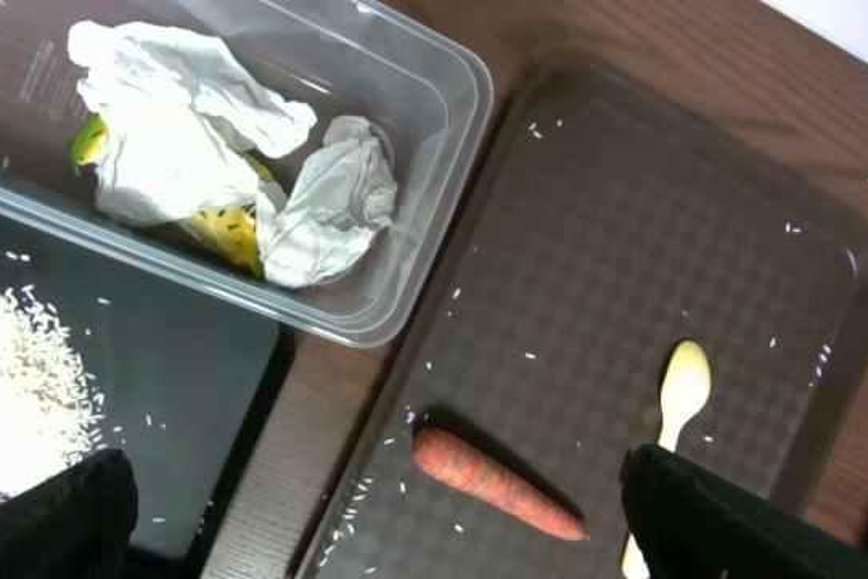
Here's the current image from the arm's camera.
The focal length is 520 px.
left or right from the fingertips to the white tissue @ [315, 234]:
left
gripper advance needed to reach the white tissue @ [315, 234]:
17.4 cm
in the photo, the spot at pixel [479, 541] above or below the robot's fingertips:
below
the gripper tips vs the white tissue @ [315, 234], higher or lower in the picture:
lower
